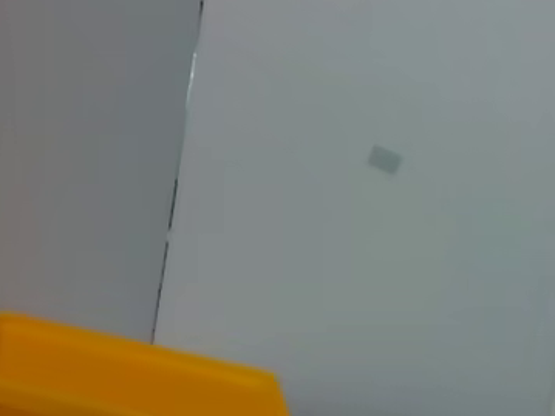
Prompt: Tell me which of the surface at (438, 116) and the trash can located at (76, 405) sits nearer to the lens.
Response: The trash can located at (76, 405)

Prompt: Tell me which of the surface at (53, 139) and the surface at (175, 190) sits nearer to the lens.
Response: The surface at (53, 139)

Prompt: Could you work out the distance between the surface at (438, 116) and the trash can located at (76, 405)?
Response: 57.9 centimeters

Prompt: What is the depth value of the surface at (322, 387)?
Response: 92.6 centimeters

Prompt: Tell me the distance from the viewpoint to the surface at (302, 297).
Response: 92.6 centimeters

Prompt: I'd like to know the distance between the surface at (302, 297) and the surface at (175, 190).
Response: 16.3 centimeters

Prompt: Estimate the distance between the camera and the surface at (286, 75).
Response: 92.5 centimeters

